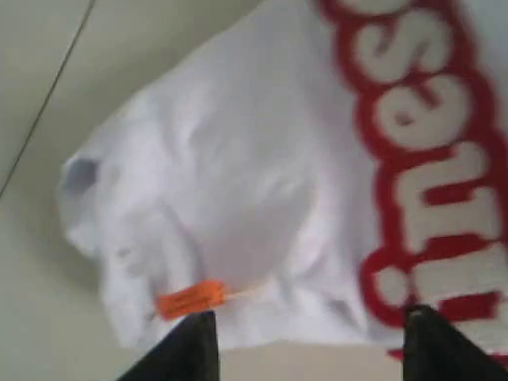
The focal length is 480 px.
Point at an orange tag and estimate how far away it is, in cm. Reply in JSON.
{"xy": [192, 298], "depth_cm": 24.3}
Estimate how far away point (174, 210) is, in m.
0.268
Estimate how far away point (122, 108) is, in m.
0.266
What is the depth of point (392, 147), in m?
0.234
